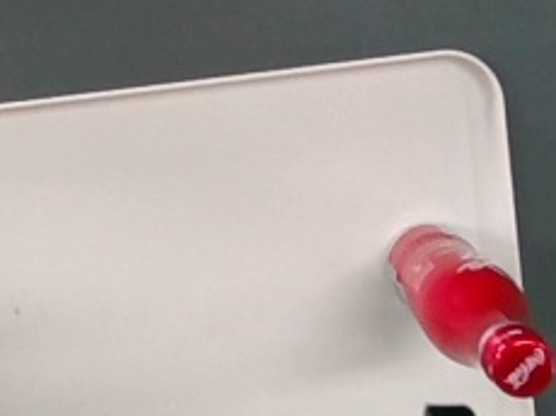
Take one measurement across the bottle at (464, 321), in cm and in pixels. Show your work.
Real size ≈ 4.8 cm
Endpoints: (438, 348), (509, 277)
Size in pixels = √((509 - 438)² + (348 - 277)²) = 100 px
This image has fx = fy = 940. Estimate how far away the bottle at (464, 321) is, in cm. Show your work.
Depth = focal length × real size / size in pixels = 940 × 4.8 / 100 = 45.1 cm
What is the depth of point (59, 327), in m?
0.57
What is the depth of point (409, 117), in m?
0.56
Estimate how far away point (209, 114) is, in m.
0.56
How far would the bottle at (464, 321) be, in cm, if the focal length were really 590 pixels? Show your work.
Depth = focal length × real size / size in pixels = 590 × 4.8 / 100 = 28.3 cm
